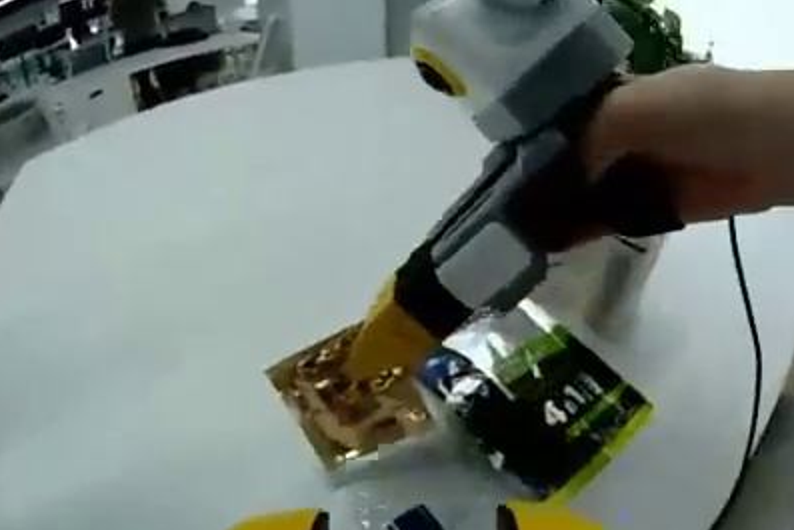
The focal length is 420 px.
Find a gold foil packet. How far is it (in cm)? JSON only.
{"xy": [349, 421], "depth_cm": 19.9}
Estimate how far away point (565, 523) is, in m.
0.087
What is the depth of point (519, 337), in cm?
28.9
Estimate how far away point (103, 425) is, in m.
0.237
